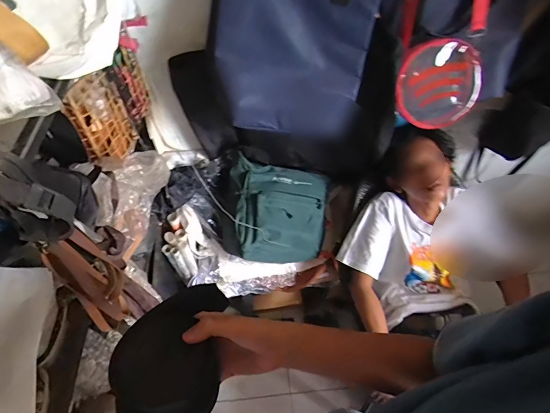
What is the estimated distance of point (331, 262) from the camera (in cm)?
128.0

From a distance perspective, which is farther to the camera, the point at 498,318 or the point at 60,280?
the point at 498,318

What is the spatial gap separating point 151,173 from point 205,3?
1.463 ft

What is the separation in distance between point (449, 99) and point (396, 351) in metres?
0.726

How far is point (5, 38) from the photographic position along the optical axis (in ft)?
1.236

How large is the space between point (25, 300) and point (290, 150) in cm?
81.5

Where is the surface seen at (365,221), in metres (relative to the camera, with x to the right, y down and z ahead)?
(0.287, 0.048, 1.118)

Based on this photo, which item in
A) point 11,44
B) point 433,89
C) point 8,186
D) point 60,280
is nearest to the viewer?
point 11,44

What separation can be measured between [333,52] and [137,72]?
47.4 centimetres

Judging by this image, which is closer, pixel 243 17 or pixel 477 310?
pixel 243 17

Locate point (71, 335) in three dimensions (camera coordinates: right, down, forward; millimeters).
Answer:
(-340, 215, 586)

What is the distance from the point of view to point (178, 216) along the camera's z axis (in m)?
1.100

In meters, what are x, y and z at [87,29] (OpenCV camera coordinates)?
(-0.263, -0.248, 0.494)

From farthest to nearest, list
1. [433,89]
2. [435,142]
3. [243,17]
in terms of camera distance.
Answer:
1. [435,142]
2. [433,89]
3. [243,17]

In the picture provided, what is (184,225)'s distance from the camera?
1.109m

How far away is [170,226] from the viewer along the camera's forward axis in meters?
1.117

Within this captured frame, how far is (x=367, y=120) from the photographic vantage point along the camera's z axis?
1035 millimetres

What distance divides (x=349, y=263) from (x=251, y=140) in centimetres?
49.7

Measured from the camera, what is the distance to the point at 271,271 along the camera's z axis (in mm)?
1215

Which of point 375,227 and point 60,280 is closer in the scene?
point 60,280

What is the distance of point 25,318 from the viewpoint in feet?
1.529

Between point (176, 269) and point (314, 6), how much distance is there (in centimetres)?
86.1

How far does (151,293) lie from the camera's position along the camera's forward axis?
90.0 centimetres
